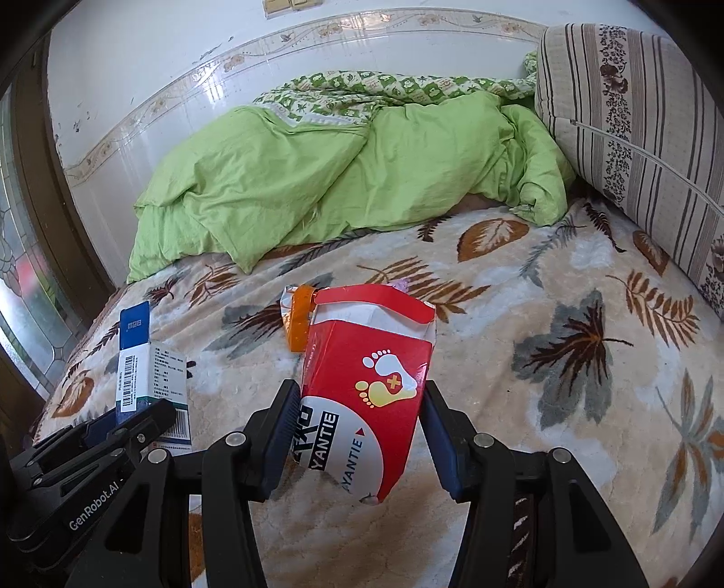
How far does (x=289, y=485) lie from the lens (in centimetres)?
17.3

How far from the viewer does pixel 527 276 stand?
264mm

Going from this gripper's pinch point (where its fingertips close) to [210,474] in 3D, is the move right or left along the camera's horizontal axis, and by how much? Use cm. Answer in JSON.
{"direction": "left", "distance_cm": 4.0}

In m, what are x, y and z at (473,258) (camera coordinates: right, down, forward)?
(0.157, -0.074, 0.351)

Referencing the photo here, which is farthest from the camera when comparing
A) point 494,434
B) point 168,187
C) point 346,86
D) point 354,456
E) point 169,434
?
point 346,86

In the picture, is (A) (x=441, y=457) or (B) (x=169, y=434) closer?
(A) (x=441, y=457)

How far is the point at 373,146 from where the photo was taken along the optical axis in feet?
1.546

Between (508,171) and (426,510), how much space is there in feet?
1.911

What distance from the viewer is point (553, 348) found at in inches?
8.19

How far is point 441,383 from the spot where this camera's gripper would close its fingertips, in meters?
0.112

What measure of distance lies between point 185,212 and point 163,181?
13.6 cm

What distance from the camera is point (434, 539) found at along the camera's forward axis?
0.122 m

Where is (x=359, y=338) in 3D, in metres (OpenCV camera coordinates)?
(0.001, 0.010, 0.109)

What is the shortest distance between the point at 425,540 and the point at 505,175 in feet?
1.980

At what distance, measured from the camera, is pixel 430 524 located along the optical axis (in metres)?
0.130

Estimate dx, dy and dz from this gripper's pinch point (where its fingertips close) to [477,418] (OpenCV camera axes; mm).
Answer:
(87, 41, 52)

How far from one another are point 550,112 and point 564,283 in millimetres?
395

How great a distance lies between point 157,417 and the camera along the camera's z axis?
0.126 meters

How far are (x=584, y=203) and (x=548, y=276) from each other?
0.373m

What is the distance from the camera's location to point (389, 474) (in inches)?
3.57

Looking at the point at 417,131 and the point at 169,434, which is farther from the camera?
the point at 417,131

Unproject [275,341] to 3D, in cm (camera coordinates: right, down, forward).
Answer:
(-9.2, 3.3, 30.5)

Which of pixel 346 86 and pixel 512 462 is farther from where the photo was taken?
pixel 346 86

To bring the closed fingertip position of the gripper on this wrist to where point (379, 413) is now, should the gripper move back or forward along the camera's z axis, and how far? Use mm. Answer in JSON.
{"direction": "back", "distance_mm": 31}

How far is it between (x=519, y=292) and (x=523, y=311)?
1.11 inches

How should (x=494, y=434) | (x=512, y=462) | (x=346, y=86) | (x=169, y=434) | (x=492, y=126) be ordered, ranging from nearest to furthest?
(x=512, y=462) → (x=169, y=434) → (x=494, y=434) → (x=492, y=126) → (x=346, y=86)

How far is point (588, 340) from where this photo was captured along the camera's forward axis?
199 millimetres
